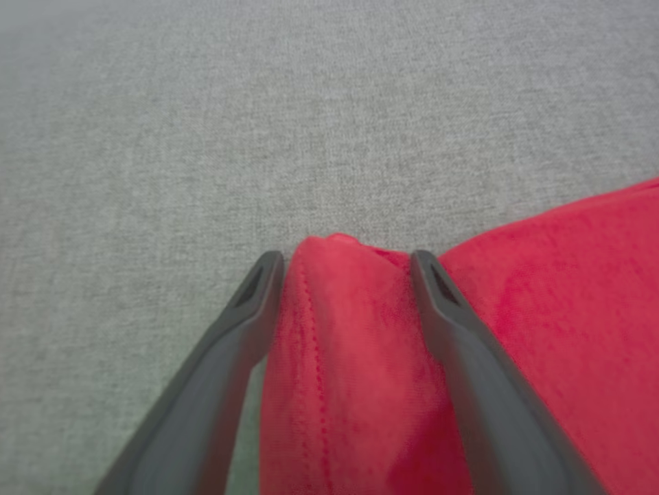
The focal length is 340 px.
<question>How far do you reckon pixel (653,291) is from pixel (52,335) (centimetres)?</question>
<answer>17.6 cm</answer>
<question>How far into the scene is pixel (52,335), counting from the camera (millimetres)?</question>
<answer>107 mm</answer>
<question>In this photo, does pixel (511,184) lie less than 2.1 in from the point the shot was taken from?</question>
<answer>no</answer>
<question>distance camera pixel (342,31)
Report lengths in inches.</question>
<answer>5.6 in</answer>
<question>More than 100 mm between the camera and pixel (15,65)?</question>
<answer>yes</answer>
